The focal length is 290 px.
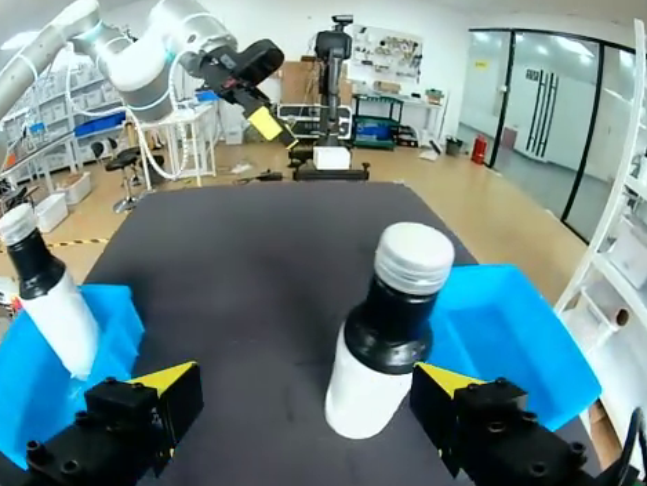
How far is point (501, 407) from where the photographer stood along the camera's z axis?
0.189 feet

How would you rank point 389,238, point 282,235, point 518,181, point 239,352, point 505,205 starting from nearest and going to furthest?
point 389,238 < point 239,352 < point 282,235 < point 505,205 < point 518,181

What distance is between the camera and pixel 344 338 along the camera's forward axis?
17.8 centimetres

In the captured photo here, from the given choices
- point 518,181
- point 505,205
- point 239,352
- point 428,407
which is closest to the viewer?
point 428,407

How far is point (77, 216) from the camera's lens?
6.431 feet

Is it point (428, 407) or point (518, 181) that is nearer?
point (428, 407)

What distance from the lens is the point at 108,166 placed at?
72.89 inches

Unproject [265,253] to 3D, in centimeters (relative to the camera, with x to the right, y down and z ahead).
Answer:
(-9.2, 1.6, 45.8)

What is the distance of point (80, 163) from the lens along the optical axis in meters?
3.03

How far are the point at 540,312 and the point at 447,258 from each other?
279 mm

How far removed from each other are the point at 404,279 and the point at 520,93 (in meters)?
4.34

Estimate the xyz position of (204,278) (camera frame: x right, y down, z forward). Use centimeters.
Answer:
(-17.2, 4.9, 39.7)

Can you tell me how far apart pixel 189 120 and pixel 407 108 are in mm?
3424

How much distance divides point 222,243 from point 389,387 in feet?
1.25

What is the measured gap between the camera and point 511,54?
2.82 meters

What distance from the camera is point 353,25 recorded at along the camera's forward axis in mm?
3316

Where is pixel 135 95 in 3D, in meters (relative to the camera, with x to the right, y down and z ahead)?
(-0.314, -0.259, 0.375)

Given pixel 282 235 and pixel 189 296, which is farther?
pixel 282 235

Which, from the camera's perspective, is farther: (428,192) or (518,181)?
(518,181)

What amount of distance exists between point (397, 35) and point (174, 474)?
483.7cm

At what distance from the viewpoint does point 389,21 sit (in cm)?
331.3

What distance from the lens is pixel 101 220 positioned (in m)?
1.90

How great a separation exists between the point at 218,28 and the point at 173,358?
0.47 meters
